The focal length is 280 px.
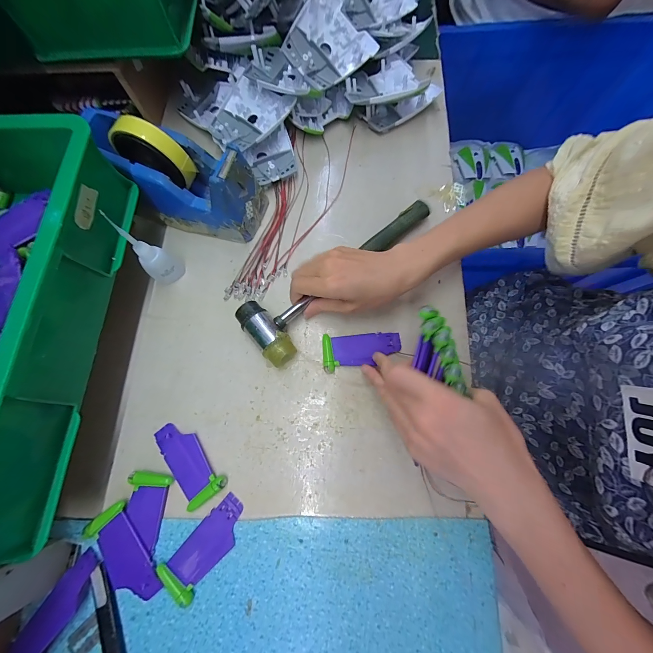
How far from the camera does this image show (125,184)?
302 mm

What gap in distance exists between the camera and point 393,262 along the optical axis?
0.291m

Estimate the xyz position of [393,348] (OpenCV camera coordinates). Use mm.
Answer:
(77, 25, 326)

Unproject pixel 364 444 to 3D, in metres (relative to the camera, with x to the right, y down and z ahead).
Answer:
(0.041, 0.126, 0.301)

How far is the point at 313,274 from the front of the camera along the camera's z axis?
295 millimetres

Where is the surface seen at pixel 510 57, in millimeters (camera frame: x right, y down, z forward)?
(358, -522, 549)

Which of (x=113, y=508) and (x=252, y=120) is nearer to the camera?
(x=113, y=508)

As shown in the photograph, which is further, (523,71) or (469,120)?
(469,120)

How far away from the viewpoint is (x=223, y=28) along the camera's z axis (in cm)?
37.2

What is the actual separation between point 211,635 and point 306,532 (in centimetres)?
11.6

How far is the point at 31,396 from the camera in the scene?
212 mm

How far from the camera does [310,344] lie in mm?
333

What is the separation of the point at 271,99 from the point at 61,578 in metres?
0.587

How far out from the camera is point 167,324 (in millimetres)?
344

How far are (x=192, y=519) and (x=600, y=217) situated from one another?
1.585 ft

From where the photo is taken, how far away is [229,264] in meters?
0.365

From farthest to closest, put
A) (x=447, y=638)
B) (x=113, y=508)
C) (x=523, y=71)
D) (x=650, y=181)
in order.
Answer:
(x=523, y=71)
(x=113, y=508)
(x=447, y=638)
(x=650, y=181)

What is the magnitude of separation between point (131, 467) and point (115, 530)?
5.5 centimetres

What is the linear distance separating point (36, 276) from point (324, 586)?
1.185 feet

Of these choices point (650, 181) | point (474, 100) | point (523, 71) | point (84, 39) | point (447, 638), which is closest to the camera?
point (650, 181)

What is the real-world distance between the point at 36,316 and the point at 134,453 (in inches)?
6.53

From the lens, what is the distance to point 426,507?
281 mm

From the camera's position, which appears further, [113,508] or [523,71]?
[523,71]
